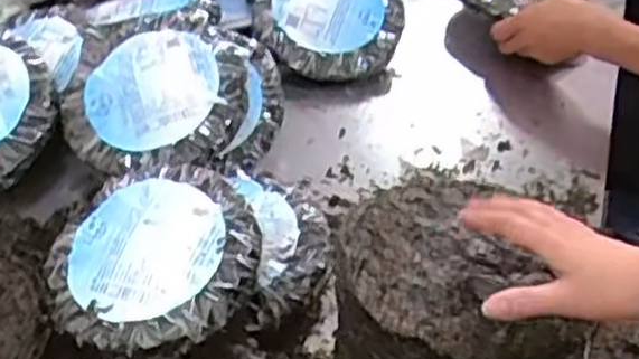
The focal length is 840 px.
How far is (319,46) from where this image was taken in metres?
1.051

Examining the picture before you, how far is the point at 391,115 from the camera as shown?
3.364 ft

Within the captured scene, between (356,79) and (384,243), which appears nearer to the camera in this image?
(384,243)

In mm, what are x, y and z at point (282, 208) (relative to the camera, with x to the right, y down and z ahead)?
(-37, 29, 836)

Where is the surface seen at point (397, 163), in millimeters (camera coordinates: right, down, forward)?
(90, -19, 984)

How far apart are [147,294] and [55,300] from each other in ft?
0.322

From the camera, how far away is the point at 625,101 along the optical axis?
1.082 metres

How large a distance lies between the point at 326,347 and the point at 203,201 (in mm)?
178

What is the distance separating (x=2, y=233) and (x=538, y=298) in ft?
1.791

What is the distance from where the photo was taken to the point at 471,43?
1.115 meters

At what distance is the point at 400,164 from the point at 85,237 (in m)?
0.377

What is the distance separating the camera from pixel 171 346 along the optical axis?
715 millimetres

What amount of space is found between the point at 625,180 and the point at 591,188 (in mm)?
236

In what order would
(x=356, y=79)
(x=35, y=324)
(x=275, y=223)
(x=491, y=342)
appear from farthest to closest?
1. (x=356, y=79)
2. (x=275, y=223)
3. (x=35, y=324)
4. (x=491, y=342)

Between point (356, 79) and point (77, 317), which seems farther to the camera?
point (356, 79)

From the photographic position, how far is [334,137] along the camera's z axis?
101.4 cm

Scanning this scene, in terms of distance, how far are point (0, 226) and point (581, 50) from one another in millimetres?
712

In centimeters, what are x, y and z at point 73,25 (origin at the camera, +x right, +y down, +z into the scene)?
(-28.8, -18.1, 96.6)

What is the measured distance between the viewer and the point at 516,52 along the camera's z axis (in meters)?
1.103

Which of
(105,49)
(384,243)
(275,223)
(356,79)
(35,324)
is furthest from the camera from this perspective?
(356,79)

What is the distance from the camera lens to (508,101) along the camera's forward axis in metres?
1.089

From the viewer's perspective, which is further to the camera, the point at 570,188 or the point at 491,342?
the point at 570,188

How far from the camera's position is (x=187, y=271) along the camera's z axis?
73.8cm
